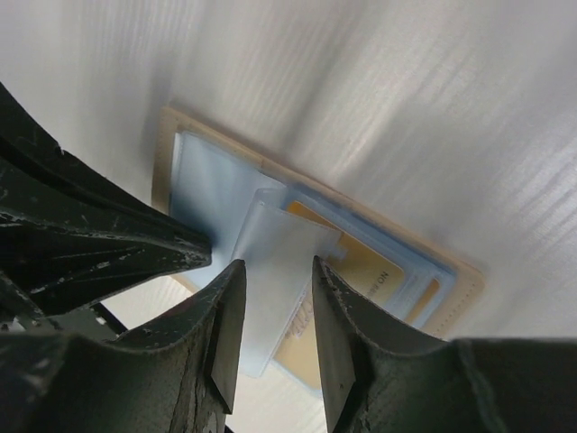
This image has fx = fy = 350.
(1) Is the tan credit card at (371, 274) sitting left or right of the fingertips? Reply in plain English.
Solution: The side of the gripper that the tan credit card at (371, 274) is on is the right.
